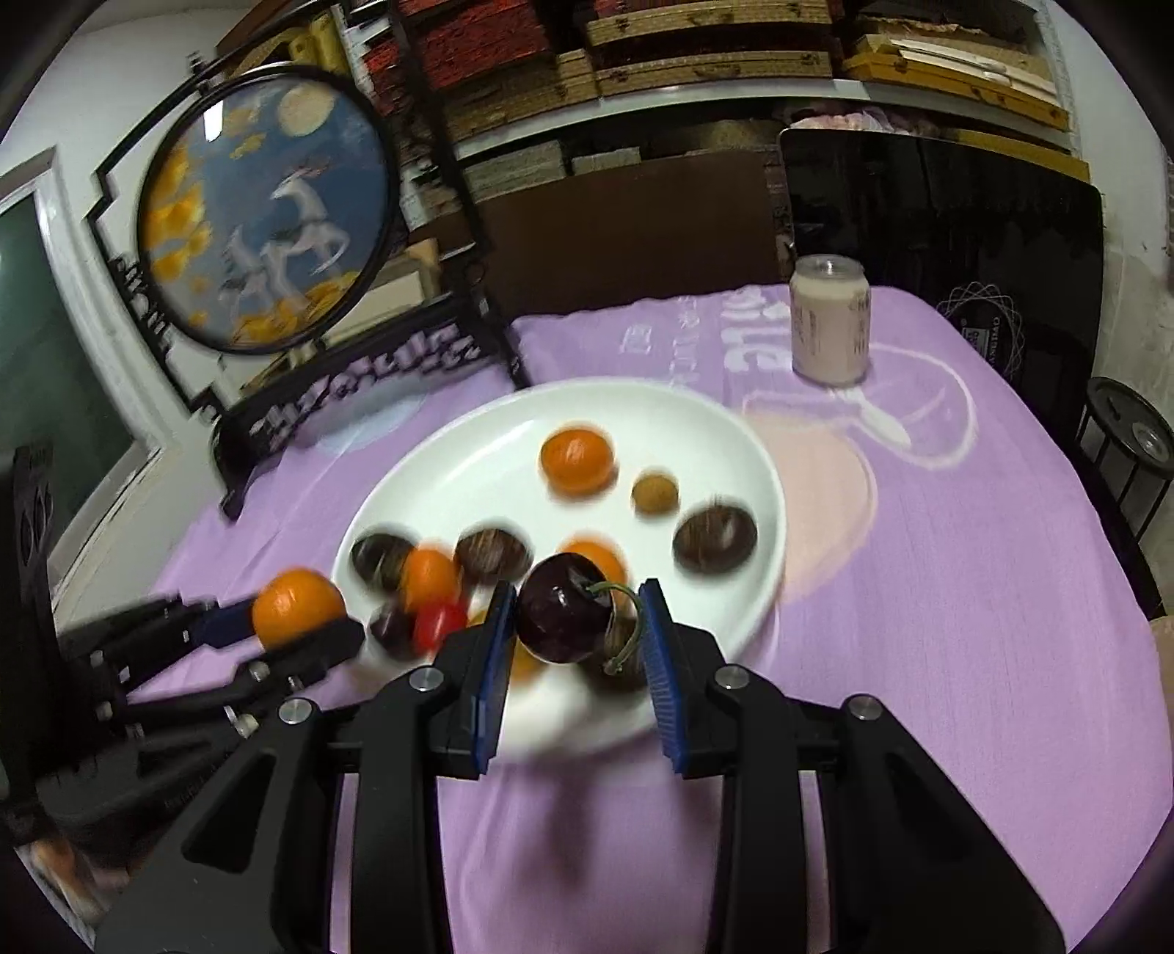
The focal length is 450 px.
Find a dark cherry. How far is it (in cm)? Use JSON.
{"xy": [564, 624], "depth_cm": 10.9}
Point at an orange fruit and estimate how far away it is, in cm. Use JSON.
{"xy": [299, 601], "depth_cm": 14.0}
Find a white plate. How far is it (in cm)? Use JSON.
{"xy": [475, 475], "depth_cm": 31.5}
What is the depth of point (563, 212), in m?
0.93
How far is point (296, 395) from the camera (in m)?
0.42
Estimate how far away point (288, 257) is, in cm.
33.1
